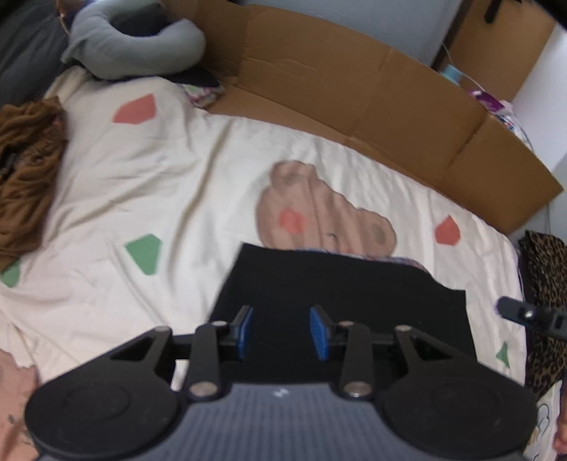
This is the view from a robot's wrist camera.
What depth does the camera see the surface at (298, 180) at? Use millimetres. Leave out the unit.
360

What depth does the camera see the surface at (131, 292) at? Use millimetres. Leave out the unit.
238

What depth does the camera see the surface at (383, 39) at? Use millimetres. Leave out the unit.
350

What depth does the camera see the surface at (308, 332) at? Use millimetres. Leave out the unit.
227

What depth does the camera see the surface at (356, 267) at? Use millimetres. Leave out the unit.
262

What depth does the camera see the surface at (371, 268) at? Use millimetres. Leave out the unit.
264

